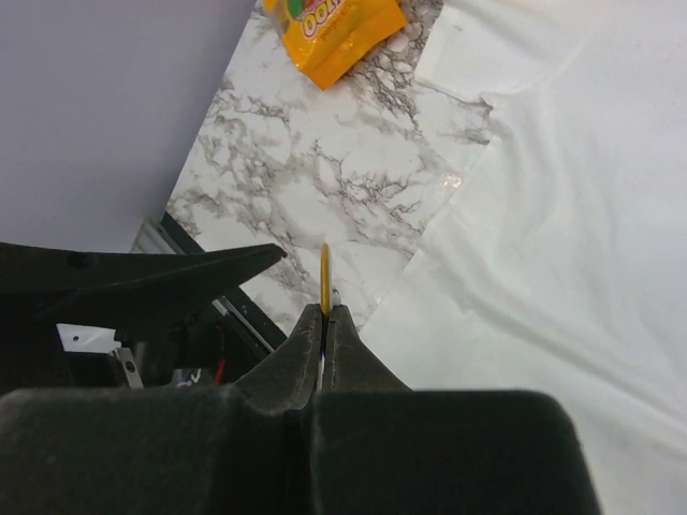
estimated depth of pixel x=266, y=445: 0.05 metres
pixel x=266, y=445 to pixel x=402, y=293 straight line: 0.39 metres
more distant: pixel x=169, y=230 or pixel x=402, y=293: Pixel x=169, y=230
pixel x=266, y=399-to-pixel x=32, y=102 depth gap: 0.47 metres
